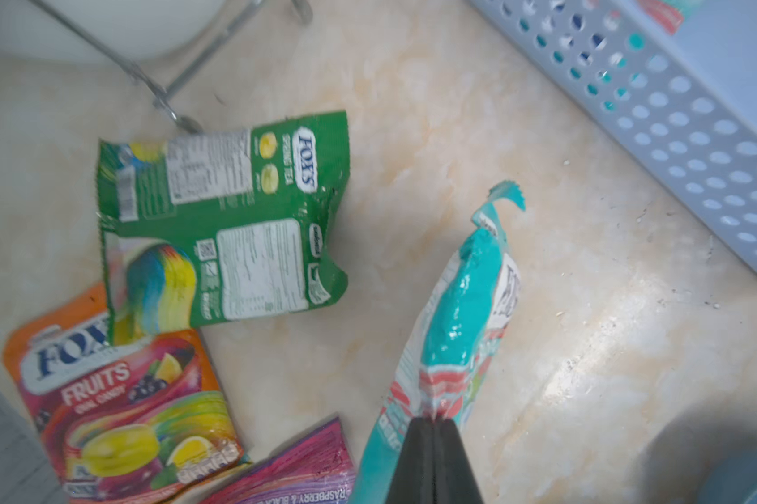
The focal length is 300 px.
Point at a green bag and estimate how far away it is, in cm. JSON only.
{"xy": [225, 222], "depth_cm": 20.2}
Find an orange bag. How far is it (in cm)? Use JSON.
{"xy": [123, 403], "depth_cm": 20.1}
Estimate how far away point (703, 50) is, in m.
0.203
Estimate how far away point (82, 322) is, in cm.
20.8
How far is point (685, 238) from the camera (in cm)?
21.0
